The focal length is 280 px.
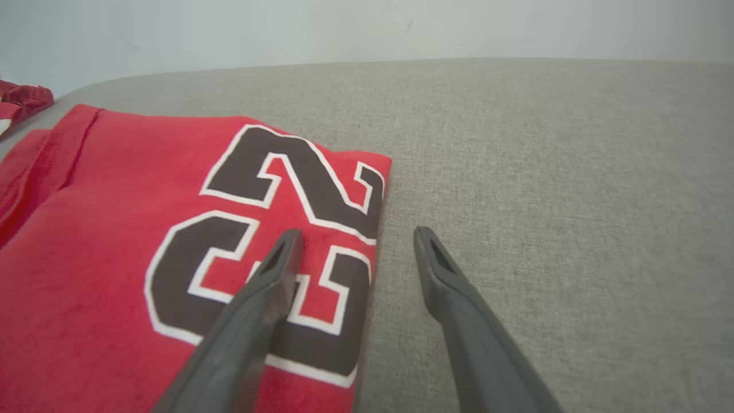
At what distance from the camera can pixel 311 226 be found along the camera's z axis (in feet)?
0.35

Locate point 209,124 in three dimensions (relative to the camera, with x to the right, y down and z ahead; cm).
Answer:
(-8.0, -5.1, 13.6)

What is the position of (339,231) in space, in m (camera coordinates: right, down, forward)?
(-0.012, 0.001, 0.108)

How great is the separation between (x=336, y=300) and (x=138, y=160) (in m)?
0.13

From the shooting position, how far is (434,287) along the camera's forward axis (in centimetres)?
8.5

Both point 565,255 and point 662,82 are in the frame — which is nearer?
point 565,255

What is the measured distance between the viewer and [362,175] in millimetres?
126

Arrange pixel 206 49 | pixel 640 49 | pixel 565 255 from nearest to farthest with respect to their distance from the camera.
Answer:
pixel 565 255 → pixel 640 49 → pixel 206 49

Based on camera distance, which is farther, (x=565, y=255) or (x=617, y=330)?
(x=565, y=255)

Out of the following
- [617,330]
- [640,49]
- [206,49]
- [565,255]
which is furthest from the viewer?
[206,49]

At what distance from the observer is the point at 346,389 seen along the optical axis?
0.08 metres

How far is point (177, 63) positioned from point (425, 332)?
2.334ft

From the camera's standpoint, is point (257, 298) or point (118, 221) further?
point (118, 221)

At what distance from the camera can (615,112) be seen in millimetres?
184

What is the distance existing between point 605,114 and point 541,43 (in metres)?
0.30

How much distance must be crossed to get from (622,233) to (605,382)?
0.07m

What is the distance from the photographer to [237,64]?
0.52 m

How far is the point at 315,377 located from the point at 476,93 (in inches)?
8.89

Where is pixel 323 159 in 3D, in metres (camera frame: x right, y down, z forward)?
(-0.021, -0.031, 0.125)

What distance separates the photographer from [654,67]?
0.759 feet

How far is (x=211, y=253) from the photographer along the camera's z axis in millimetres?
95

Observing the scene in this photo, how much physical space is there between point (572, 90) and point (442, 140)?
123 millimetres

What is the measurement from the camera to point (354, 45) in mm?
458
